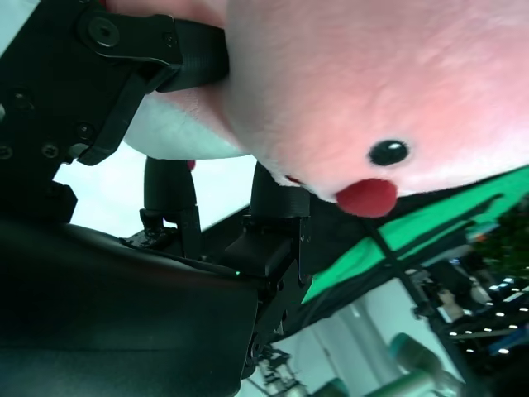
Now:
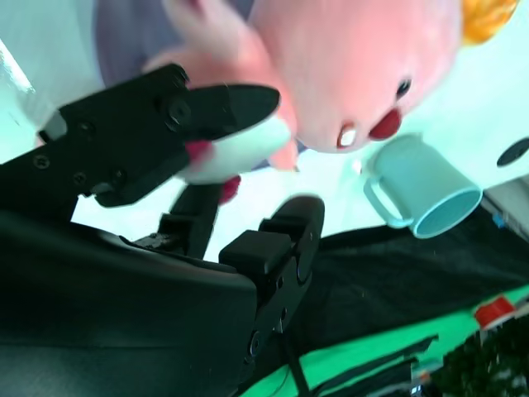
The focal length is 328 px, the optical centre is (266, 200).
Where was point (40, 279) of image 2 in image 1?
on the gripper
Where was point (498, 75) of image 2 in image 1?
out of view
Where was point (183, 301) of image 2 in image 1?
on the gripper
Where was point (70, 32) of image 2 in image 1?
out of view
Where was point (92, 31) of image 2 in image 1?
out of view
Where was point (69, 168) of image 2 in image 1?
on the gripper
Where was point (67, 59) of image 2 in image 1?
out of view
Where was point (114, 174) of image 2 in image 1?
on the gripper
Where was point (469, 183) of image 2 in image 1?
out of view
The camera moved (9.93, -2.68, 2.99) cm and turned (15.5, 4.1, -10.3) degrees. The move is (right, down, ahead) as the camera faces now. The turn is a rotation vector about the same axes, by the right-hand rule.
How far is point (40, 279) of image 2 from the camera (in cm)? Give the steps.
Same point in image 1: it moves with the camera, so can't triangulate
Depth ≈ 5.0 cm
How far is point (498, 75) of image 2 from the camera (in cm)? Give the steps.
Same point in image 1: out of view, so can't triangulate
Depth ≈ 35.7 cm
